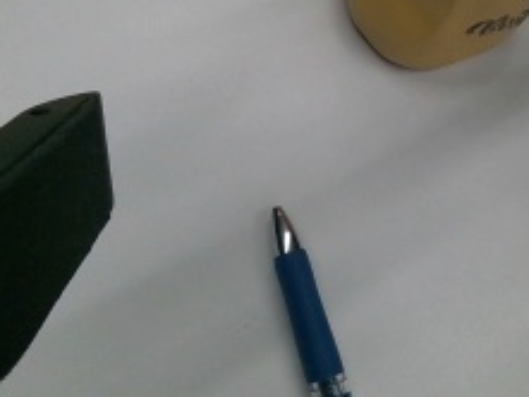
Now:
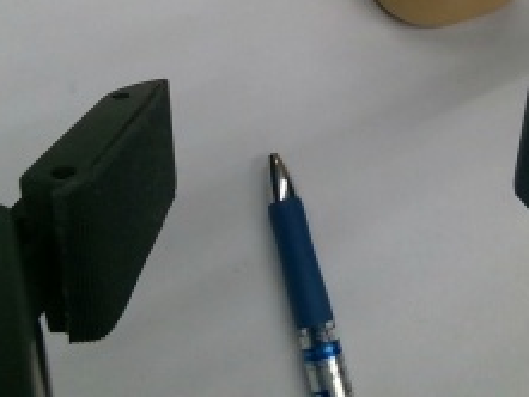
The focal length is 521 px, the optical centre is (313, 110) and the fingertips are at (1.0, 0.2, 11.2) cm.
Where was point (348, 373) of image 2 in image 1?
out of view
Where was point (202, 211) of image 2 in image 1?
[205, 267]
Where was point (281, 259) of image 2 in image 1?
[289, 313]
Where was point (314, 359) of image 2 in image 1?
out of view
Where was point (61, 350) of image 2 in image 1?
out of view
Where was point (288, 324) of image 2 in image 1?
[299, 378]
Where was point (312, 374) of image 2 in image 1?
out of view
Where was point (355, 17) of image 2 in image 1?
[351, 65]
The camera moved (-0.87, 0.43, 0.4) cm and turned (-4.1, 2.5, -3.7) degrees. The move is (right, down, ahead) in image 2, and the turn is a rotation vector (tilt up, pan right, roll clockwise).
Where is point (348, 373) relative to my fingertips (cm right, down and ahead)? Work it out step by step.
In image 1: out of view, so can't triangulate
Depth ≈ 16.1 cm
Right of the camera = (x - centre x) × depth / focal length = (348 - 313) × 16.1 / 521 = 1.1 cm
Down from the camera = (y - centre y) × depth / focal length = (373 - 110) × 16.1 / 521 = 8.1 cm
From the fingertips = (right, down, depth) - fingertips = (1.1, 8.1, 16.1) - (1.0, 0.2, 11.2) = (0.1, 7.9, 4.9) cm
Between the fingers? no
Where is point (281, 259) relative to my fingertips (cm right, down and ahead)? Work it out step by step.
In image 1: (289, 313)
Lens distortion: small
With the camera's turn undone = (289, 313) rotated by (4.1, -2.5, 3.7) degrees = (255, 269)
Disparity in x = 255 - 281 = -26 px
Pixels from centre = 255 - 313 = -58 px
Depth = (focal length × move right - pixels from centre × move ahead) / disparity = (521 × (-0.87) - (-58) × 0.4) / (-26) = (-453.27 - (-23.2)) / (-26) = -430.07 / (-26) = 16.5 cm
Right of the camera = (x - centre x) × depth / focal length = (281 - 313) × 16.5 / 521 = -1.0 cm
Down from the camera = (y - centre y) × depth / focal length = (259 - 110) × 16.5 / 521 = 4.7 cm
From the fingertips = (right, down, depth) - fingertips = (-1.0, 4.7, 16.5) - (1.0, 0.2, 11.2) = (-2.0, 4.5, 5.3) cm
Between the fingers? no
